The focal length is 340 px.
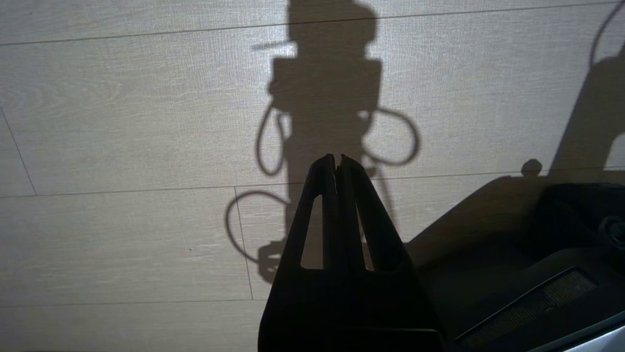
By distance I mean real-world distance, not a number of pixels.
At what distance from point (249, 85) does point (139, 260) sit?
313mm

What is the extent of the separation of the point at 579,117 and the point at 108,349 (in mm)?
794

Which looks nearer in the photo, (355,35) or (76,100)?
(355,35)

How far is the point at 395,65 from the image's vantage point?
406mm

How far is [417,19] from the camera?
388mm

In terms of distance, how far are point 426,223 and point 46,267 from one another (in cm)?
57.5

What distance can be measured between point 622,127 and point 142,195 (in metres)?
0.62

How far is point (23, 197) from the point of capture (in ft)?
1.55

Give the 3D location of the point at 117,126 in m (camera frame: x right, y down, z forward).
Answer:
(-0.249, -0.063, 0.433)

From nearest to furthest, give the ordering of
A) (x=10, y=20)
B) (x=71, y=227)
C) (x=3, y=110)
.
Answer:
1. (x=10, y=20)
2. (x=3, y=110)
3. (x=71, y=227)

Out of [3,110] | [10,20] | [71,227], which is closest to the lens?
[10,20]

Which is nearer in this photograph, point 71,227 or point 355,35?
point 355,35

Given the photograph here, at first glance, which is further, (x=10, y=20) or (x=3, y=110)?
(x=3, y=110)

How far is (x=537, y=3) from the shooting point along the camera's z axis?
38.2cm

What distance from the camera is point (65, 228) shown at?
0.49m

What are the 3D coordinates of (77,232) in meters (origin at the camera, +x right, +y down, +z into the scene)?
(-0.343, 0.082, 0.492)

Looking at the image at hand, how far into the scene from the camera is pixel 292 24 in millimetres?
390

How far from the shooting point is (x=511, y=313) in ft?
0.98

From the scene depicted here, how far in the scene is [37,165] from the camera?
1.492 feet

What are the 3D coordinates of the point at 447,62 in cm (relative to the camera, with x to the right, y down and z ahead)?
(15.6, -13.2, 40.5)

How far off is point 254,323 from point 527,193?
44.9 centimetres

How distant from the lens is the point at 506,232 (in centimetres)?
48.7

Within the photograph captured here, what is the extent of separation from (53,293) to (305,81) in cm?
52.2
